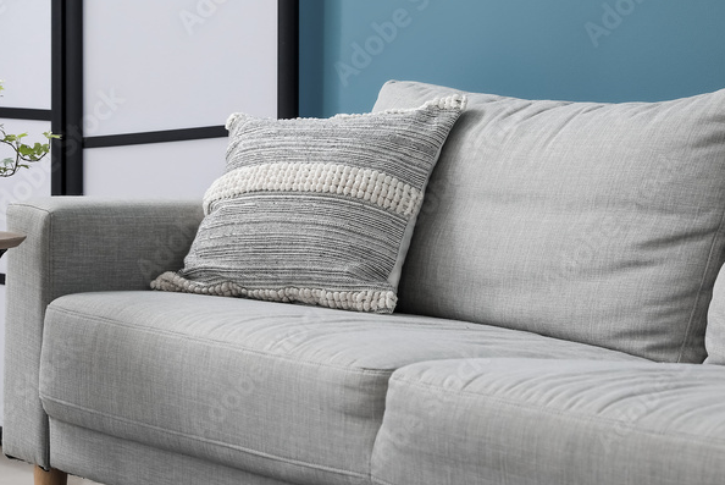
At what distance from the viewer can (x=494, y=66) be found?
10.6 ft

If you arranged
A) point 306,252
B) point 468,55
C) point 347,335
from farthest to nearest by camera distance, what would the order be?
1. point 468,55
2. point 306,252
3. point 347,335

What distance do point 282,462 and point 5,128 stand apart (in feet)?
6.46

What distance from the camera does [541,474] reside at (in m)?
1.85

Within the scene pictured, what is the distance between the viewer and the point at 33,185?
12.6 ft

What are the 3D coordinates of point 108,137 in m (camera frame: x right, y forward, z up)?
(-0.65, 3.74, 0.27)

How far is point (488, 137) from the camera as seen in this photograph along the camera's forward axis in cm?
277

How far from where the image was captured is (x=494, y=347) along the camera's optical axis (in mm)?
2300

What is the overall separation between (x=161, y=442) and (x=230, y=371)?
0.81 feet

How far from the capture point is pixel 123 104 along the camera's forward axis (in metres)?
3.73

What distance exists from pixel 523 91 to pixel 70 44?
4.08ft

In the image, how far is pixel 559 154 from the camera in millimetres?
2604

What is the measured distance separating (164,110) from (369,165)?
3.64 ft

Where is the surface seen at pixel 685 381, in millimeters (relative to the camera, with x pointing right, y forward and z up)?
(423, 1942, -182)

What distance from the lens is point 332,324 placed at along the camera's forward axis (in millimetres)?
2408

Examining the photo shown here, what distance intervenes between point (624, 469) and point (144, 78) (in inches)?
88.8

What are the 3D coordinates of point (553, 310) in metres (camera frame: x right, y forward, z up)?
(0.32, 2.51, -0.12)

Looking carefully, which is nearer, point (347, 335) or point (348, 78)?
point (347, 335)

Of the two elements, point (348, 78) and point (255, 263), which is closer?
point (255, 263)

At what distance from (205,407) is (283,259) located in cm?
45

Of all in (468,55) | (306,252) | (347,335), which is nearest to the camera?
(347,335)

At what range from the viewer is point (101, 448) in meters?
2.67
